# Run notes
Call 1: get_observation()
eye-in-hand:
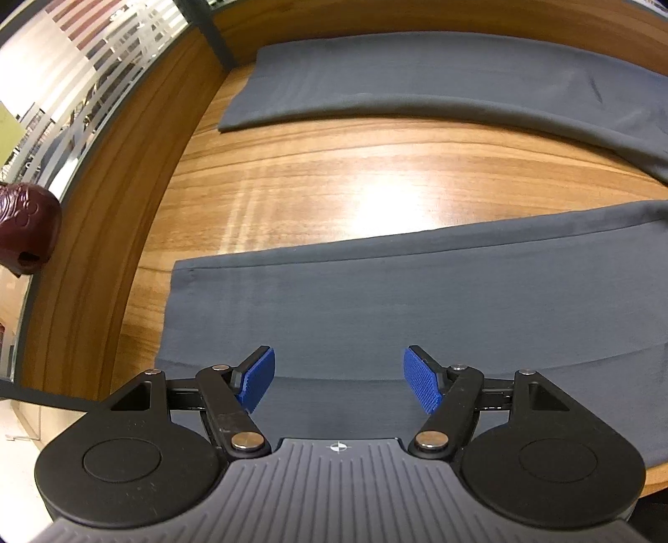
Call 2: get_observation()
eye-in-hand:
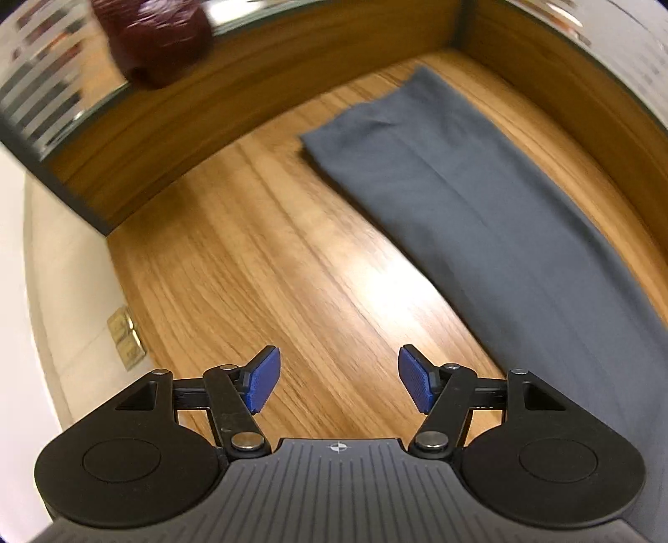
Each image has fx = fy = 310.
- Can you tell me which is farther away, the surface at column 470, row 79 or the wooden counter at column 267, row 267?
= surface at column 470, row 79
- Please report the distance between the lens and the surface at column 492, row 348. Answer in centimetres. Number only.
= 25.3
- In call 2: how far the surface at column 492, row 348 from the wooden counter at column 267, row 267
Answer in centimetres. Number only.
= 21.7
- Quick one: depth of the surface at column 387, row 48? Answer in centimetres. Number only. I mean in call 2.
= 34.0
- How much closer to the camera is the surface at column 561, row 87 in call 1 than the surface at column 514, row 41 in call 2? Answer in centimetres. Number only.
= 5.3
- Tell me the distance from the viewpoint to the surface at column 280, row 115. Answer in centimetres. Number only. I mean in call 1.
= 35.7
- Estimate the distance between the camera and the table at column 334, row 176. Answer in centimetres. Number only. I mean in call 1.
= 30.6
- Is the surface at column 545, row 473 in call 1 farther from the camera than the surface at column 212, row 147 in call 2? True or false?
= false
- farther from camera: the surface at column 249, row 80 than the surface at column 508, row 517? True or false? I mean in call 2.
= true
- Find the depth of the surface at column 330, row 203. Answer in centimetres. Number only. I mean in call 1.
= 29.5
